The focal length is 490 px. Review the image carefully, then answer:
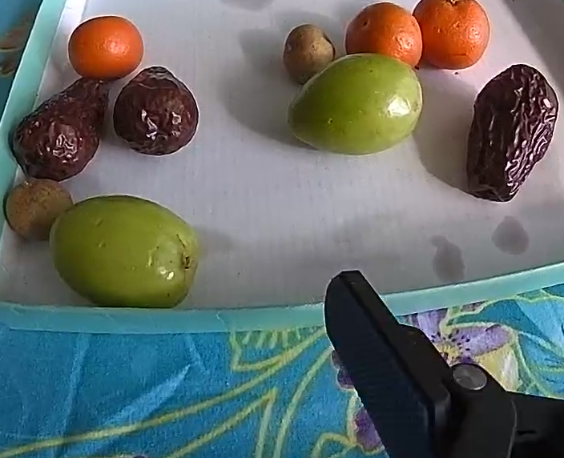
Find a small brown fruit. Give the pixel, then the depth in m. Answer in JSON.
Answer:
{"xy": [36, 206], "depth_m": 0.168}

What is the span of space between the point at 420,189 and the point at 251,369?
0.312 ft

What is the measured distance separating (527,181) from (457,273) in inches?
2.18

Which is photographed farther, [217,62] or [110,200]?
[217,62]

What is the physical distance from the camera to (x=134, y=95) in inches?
7.27

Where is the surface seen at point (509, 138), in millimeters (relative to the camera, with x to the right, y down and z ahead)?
(90, -30, 175)

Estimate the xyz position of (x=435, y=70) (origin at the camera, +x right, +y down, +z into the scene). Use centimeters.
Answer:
(7.8, -7.2, 22.4)

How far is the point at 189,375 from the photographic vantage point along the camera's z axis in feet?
0.529

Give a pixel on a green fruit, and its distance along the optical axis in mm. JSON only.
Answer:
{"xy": [124, 251], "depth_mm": 145}

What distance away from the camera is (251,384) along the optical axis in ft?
0.523

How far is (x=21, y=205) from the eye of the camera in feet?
0.549

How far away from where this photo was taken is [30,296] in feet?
0.563

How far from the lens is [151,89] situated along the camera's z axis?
18.5 cm

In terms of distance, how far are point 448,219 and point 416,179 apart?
0.022 meters

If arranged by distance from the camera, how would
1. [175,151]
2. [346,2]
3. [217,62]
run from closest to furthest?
[175,151] → [217,62] → [346,2]

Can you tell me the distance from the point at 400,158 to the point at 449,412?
13.9 centimetres

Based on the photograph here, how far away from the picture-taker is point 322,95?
180 millimetres

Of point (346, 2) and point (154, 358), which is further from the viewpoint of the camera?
point (346, 2)

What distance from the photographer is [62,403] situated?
0.153 m
